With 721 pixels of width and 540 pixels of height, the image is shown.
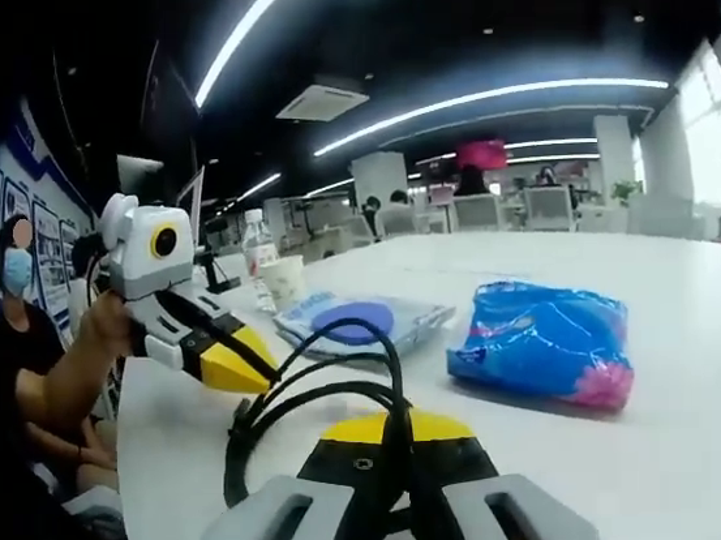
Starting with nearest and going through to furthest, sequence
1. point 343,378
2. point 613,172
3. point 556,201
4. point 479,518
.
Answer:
1. point 479,518
2. point 343,378
3. point 556,201
4. point 613,172

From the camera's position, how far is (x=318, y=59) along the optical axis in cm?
233.1

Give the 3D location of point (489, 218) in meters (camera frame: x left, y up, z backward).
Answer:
(-1.129, 0.474, -2.234)

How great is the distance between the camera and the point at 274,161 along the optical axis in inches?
193.08

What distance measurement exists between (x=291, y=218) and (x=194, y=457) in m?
5.21

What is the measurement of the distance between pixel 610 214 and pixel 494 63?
2241 millimetres

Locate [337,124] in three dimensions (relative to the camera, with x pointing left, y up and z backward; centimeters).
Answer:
(44.4, 238.3, -409.0)

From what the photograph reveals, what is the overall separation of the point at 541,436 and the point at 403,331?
144mm

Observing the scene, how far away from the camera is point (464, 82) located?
2.92 meters

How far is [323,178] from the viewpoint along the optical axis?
5.13m

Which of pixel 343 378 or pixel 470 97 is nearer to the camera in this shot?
pixel 343 378

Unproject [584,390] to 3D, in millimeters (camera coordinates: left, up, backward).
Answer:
(-129, -69, -110)

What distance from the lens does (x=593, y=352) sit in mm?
115

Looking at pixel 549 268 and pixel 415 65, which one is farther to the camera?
pixel 415 65

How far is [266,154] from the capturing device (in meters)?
4.67

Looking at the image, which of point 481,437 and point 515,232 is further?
point 515,232

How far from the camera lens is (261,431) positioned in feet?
0.53

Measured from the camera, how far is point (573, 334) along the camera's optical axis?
0.13 m

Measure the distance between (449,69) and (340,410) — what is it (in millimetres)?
3746

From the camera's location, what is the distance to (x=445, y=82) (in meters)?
2.98

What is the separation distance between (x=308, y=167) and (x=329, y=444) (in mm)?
5492

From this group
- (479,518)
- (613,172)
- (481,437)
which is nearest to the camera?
(479,518)

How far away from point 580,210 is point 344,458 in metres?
3.05
